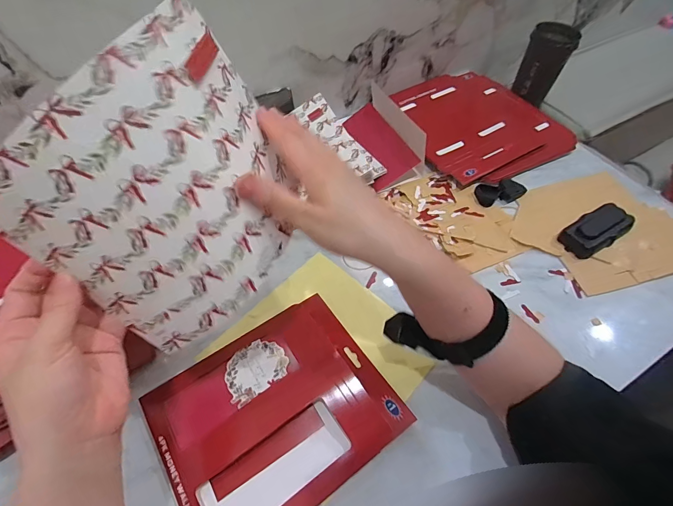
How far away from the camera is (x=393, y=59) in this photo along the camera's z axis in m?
0.665

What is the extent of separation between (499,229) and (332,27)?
15.89 inches

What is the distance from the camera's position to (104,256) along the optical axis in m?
0.246

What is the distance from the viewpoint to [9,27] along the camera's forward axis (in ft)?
1.241

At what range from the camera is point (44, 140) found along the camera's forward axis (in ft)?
0.664

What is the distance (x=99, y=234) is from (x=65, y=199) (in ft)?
0.091

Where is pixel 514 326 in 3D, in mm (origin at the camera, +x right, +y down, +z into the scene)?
(172, 71, 350)

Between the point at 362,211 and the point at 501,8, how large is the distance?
0.696 metres

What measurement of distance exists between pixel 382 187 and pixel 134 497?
49.4cm

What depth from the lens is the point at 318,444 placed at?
1.240 feet

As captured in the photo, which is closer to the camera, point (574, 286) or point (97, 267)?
point (97, 267)

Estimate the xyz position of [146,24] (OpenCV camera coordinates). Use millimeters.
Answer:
(-115, -138, 221)

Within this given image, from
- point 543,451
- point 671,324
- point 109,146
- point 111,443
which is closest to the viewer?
point 109,146

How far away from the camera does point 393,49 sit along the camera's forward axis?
25.42 inches

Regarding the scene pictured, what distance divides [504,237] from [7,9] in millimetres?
637

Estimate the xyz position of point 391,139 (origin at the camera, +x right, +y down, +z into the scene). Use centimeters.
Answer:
(9.1, -18.9, 60.6)

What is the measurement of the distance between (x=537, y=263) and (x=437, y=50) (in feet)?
1.502

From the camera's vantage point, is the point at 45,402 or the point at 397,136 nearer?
the point at 45,402

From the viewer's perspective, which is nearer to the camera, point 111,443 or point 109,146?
point 109,146

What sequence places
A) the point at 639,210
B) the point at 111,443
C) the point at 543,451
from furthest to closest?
the point at 639,210, the point at 543,451, the point at 111,443

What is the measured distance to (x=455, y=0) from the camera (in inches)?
24.93

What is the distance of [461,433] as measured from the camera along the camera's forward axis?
38.7 centimetres

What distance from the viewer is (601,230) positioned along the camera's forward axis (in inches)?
19.77
